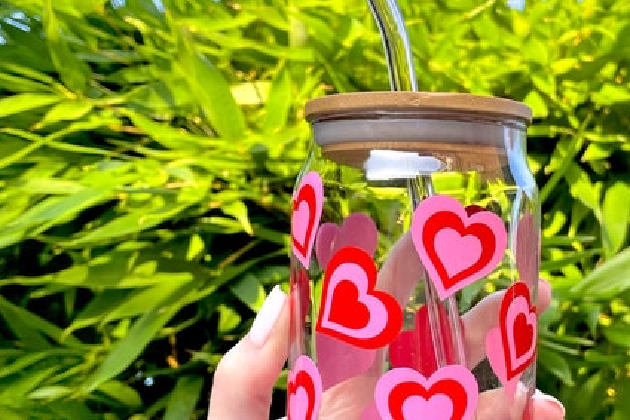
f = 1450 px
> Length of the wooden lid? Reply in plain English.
Probably 60 millimetres.
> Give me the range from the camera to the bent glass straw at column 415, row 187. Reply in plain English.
It's about 417 millimetres away.
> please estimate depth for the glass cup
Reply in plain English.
The camera is 425 millimetres from the glass cup.
